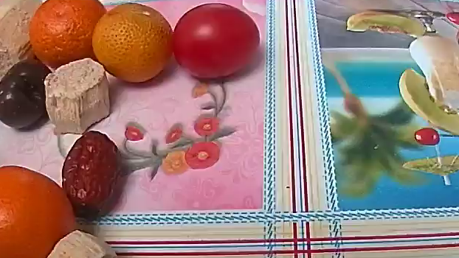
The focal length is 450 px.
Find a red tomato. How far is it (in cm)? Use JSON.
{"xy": [215, 40], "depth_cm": 15.7}
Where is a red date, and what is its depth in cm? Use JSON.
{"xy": [92, 172], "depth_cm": 12.8}
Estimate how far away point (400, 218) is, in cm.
13.5
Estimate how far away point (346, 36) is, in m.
0.191
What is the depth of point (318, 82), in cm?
17.2
